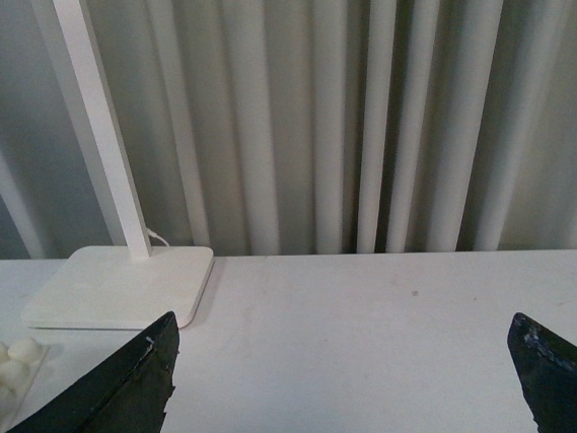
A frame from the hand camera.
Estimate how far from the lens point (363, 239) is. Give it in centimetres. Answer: roughly 62.2 cm
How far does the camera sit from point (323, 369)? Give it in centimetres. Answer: roughly 42.2 cm
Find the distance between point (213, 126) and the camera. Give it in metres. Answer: roughly 0.584 m
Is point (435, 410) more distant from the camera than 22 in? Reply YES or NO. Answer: NO
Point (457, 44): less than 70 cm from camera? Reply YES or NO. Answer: YES
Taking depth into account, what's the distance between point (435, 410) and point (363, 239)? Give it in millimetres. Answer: roughly 292 mm
